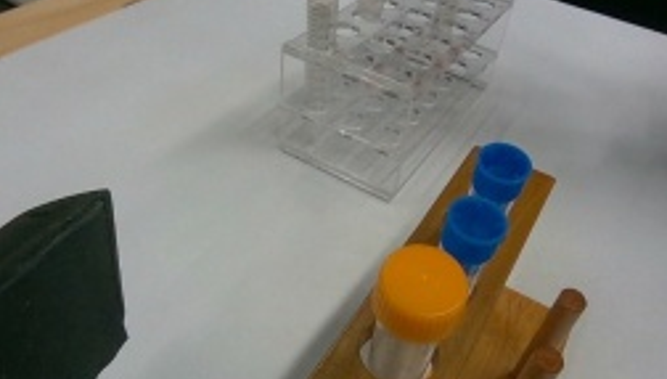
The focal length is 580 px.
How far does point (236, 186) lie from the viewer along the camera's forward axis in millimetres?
332

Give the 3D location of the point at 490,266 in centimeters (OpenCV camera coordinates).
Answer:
(5.2, 2.5, 18.8)

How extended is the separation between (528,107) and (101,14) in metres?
0.370

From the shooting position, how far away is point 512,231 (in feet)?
0.659

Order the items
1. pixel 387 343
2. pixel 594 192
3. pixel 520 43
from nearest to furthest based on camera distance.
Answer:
pixel 387 343 < pixel 594 192 < pixel 520 43

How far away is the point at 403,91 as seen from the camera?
28.8 cm

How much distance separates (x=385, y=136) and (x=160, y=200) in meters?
0.129

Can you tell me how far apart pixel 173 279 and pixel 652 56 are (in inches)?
17.34

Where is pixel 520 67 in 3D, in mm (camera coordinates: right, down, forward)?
(150, -98, 458)

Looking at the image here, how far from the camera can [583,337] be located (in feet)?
0.895

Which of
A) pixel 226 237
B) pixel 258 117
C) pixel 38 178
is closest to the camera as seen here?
pixel 226 237

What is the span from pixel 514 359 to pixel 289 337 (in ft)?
0.325

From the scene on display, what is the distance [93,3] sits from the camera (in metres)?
0.523

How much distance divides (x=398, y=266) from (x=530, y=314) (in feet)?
0.505

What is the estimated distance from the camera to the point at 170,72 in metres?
0.415

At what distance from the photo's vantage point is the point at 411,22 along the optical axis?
0.348 metres

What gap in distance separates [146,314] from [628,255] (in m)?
0.256

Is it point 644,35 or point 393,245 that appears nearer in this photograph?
point 393,245

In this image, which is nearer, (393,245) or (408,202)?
(393,245)

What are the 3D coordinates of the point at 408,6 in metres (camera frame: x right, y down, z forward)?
(0.048, -0.116, 0.363)

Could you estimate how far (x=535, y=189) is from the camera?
0.220 meters

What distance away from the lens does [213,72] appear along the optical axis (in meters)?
0.417

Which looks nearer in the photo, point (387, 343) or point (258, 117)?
point (387, 343)
